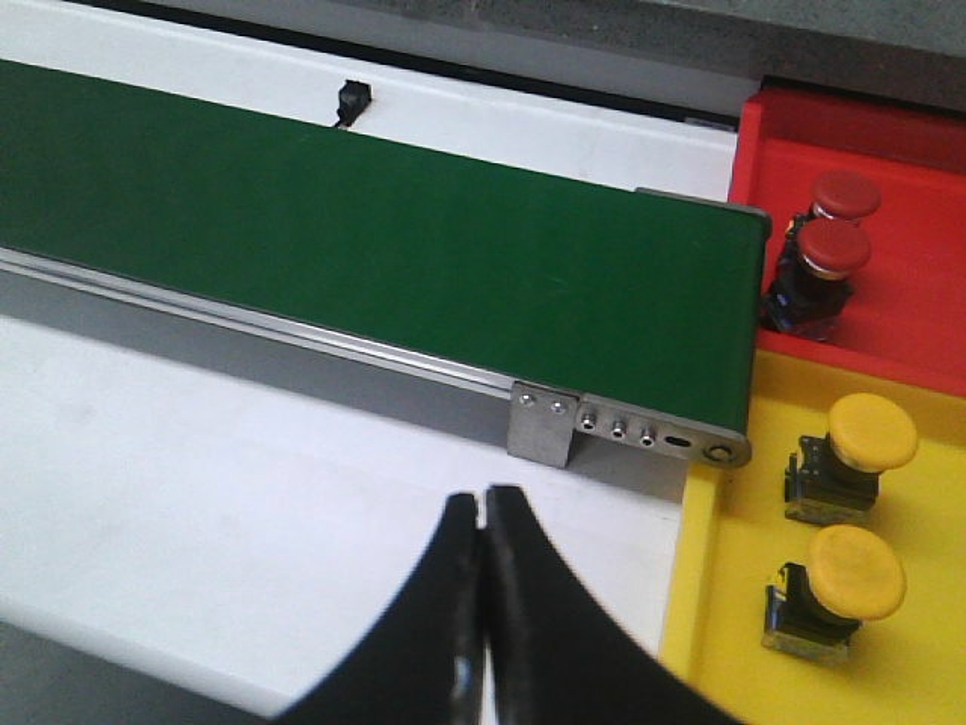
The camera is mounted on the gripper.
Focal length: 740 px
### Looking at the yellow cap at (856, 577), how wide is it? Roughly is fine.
4 cm

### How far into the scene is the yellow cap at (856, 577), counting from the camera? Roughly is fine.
29 cm

